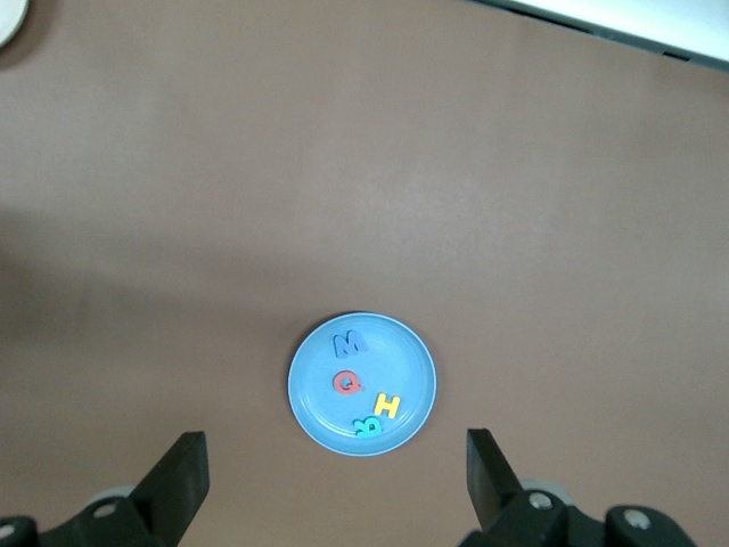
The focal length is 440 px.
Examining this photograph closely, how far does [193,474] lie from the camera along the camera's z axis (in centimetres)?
13.5

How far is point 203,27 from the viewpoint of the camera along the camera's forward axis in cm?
55.5

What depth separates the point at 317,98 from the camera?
1.871ft

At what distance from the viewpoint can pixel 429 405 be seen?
595 millimetres

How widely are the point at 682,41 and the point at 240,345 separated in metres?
0.716

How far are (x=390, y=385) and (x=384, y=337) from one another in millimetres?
68

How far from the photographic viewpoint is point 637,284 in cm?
61.4

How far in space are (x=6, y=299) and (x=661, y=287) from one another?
2.922ft

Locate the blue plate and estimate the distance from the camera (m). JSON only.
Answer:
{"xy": [308, 411], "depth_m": 0.598}

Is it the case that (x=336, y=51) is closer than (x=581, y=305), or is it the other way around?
(x=336, y=51)

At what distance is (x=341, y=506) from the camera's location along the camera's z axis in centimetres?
62.5

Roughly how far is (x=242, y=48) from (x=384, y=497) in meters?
0.639

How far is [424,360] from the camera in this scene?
595 mm

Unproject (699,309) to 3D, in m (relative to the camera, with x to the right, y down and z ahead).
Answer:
(0.475, 0.049, 0.623)

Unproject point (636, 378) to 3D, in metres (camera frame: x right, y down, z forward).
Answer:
(0.387, 0.149, 0.628)

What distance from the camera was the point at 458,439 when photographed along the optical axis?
0.624 metres
